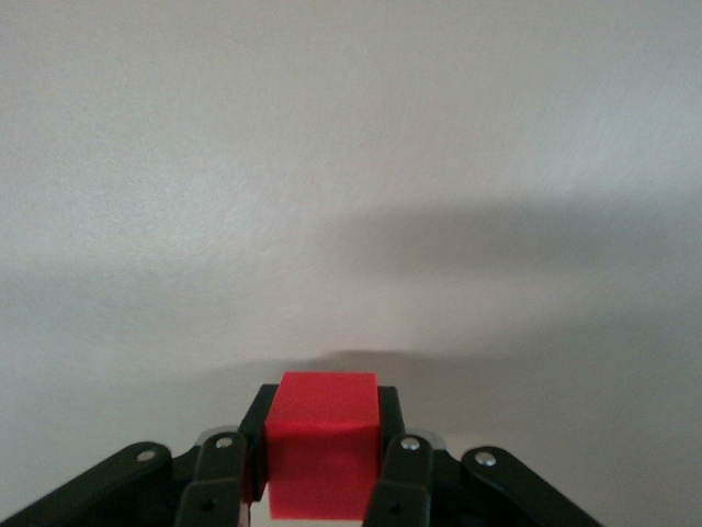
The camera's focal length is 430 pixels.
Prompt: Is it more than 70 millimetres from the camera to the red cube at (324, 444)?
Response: Yes

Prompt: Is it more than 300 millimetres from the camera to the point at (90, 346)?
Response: No

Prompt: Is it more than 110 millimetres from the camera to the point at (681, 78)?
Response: Yes

